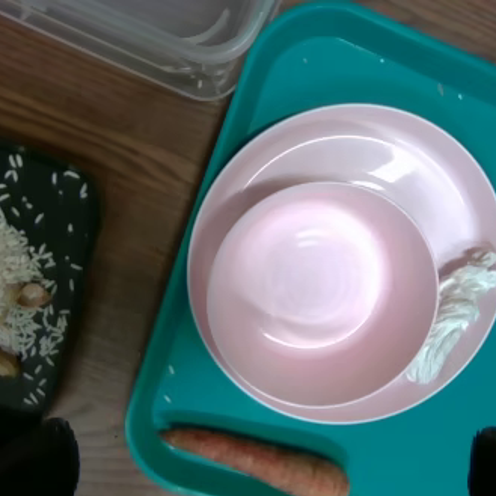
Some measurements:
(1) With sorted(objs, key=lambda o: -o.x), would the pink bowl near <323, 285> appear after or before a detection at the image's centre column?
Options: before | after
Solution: before
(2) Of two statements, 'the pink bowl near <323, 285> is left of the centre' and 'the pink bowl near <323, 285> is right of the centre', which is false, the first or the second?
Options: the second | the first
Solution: the first
